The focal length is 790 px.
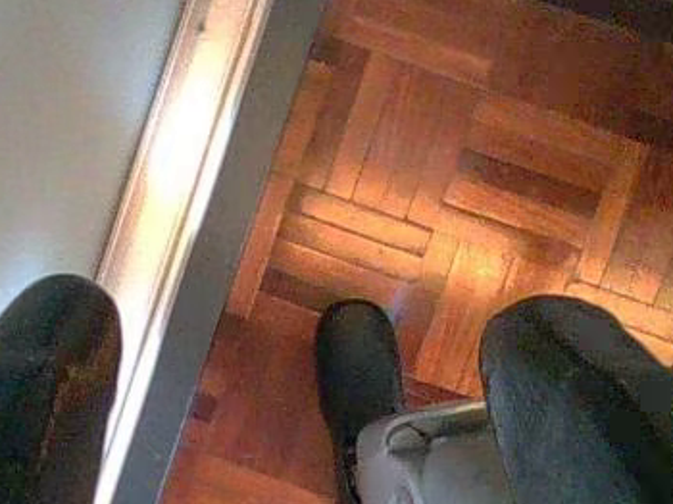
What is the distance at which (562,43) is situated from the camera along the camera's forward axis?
2.218 feet

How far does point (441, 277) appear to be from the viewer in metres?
0.67

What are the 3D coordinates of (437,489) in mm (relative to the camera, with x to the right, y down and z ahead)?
(36, 86, 287)

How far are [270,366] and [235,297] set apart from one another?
0.07 meters

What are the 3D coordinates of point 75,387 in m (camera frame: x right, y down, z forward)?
(-0.026, 0.014, 0.076)

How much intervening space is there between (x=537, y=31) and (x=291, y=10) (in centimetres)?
21.6

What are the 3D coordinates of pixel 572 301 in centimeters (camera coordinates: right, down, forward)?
(2.9, 0.6, 10.2)

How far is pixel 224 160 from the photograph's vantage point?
579 mm

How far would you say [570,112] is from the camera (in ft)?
2.23

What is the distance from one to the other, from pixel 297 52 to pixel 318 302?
0.671 feet

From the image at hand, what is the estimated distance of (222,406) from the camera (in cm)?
65.4

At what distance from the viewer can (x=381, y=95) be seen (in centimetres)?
67.0

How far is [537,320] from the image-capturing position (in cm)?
9.7

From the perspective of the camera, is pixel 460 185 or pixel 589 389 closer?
pixel 589 389

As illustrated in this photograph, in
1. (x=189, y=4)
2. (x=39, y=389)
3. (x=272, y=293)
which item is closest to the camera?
(x=39, y=389)

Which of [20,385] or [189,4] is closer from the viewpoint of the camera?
[20,385]

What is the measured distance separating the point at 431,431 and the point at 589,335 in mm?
242

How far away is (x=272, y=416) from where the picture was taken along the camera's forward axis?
2.161 feet

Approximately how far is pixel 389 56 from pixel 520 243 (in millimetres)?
190

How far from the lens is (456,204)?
67.2cm

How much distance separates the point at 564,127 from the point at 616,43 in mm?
79

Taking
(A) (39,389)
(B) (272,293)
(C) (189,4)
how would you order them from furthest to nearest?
(B) (272,293), (C) (189,4), (A) (39,389)

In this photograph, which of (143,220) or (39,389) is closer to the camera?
(39,389)
